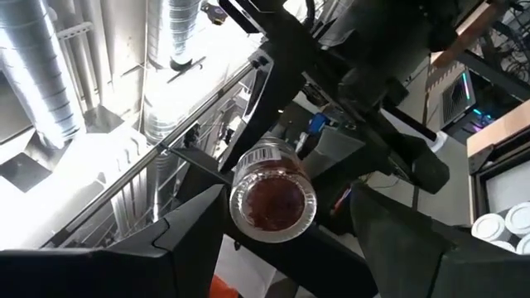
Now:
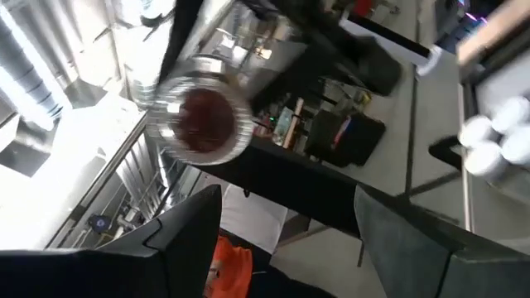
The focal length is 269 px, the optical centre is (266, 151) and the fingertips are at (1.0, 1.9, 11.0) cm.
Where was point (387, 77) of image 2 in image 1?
[431, 173]
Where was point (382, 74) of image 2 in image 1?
[425, 171]
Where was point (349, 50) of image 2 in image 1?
[397, 145]
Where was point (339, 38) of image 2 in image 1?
[387, 133]
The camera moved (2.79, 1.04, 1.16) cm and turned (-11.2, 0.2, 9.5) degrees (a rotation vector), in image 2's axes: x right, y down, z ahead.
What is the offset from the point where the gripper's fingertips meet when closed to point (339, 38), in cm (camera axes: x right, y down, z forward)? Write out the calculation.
Same point in image 1: (387, 133)
Lens distortion: small
With the camera's turn undone = (387, 133) rotated by (11.2, -0.2, -9.5) degrees = (381, 58)
Shift in x = 381 - 339 = 42 px
Pixels from centre = 381 - 266 = 115 px
Depth = (focal length * move right - pixels from centre * move ahead) / shift = (269 * 2.79 - 115 * 1.16) / 42 = (750.51 - 133.4) / 42 = 617.11 / 42 = 14.7 cm
Right of the camera = (x - centre x) * depth / focal length = (339 - 266) * 14.7 / 269 = 4.0 cm
Down from the camera = (y - centre y) * depth / focal length = (38 - 151) * 14.7 / 269 = -6.2 cm
From the fingertips = (right, down, depth) - fingertips = (4.0, -6.2, 14.7) - (1.0, 1.9, 11.0) = (3.0, -8.1, 3.7) cm
Is that point where the fingertips would close? no
